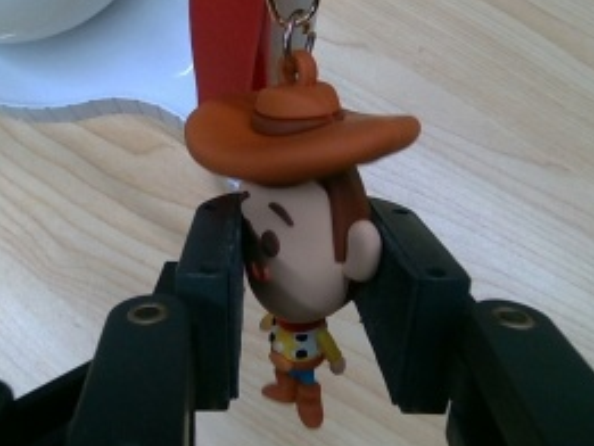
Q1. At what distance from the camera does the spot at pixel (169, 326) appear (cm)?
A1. 6.9 cm.

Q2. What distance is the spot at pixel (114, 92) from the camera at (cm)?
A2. 21.8 cm.

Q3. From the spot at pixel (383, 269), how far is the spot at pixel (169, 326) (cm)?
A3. 3.9 cm.

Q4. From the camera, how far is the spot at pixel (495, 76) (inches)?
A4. 9.8 in.

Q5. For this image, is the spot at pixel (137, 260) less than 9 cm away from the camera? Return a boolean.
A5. False

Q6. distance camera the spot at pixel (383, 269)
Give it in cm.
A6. 8.9 cm.

